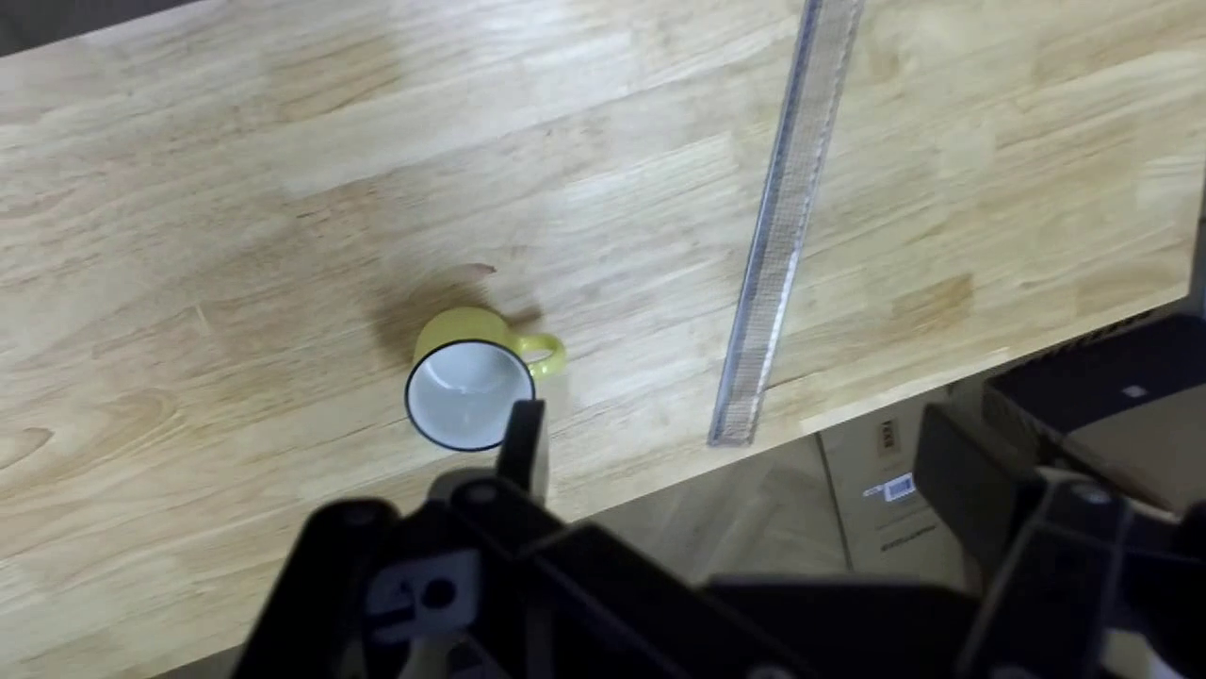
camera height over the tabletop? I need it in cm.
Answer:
55.1 centimetres
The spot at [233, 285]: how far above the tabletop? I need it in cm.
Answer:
0.0 centimetres
